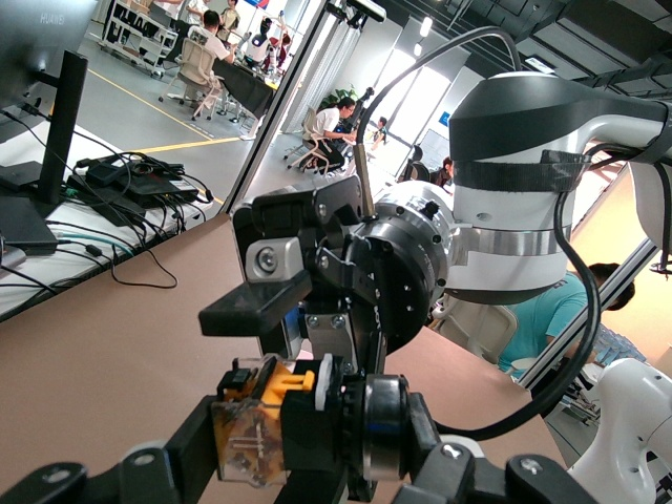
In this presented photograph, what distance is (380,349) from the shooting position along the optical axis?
25.8cm

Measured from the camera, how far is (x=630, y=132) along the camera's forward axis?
0.310 m

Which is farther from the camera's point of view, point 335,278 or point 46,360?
point 46,360

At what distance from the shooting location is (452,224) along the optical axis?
0.325m

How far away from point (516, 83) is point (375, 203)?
13.5 centimetres

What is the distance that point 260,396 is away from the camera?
13.1 centimetres

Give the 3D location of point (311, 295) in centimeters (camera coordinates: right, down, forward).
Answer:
(-1.5, 2.1, 21.8)

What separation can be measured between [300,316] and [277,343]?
0.020 metres

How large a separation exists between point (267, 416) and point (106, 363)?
62.4 centimetres

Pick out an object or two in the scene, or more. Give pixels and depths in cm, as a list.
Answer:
- switch (264, 419): 12.9 cm

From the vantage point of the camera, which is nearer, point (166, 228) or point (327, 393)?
point (327, 393)

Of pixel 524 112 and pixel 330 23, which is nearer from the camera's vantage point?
pixel 524 112

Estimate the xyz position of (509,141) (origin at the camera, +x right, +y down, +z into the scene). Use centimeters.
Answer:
(12.4, -8.4, 29.4)

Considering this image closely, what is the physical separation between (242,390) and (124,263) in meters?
0.857

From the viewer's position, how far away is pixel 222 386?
135 millimetres

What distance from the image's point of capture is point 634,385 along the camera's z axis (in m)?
0.712

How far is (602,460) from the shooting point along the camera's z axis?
708 millimetres

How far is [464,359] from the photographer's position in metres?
1.373
